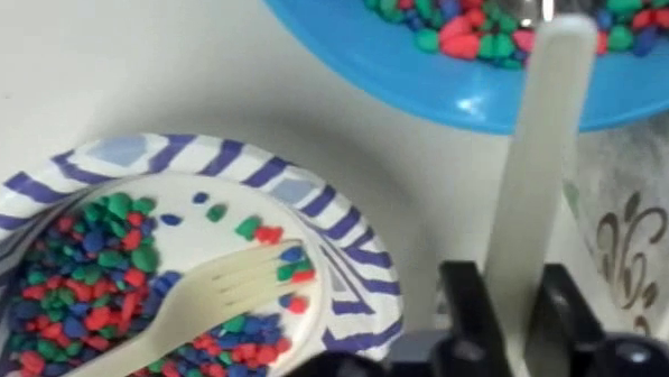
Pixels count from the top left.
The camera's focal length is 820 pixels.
What's the range from the camera to the white knife at pixel column 539, row 164, in centimeters? Tell me briefly.
14.5 cm.
quick check: the pale fork at pixel column 121, row 361 or the blue bowl at pixel column 330, row 25 closer to cam? Tell me briefly.
The blue bowl is closer.
Could you estimate how far pixel column 610, row 264 is from the camera, in centimeters? Tell me briefly.
Close to 22.6 cm.
